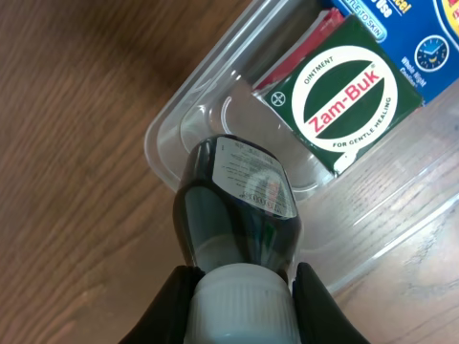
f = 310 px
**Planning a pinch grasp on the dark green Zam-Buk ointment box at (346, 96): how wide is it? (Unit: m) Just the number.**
0.060

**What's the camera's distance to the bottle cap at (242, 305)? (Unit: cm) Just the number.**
6.8

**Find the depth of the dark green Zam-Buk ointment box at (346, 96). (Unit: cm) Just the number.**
16.4

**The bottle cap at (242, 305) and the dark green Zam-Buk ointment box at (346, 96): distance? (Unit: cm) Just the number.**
13.3

